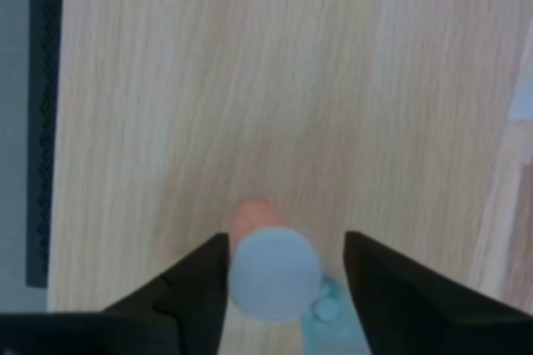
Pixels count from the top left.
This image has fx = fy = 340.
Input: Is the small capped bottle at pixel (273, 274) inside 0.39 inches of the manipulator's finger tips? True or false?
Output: false
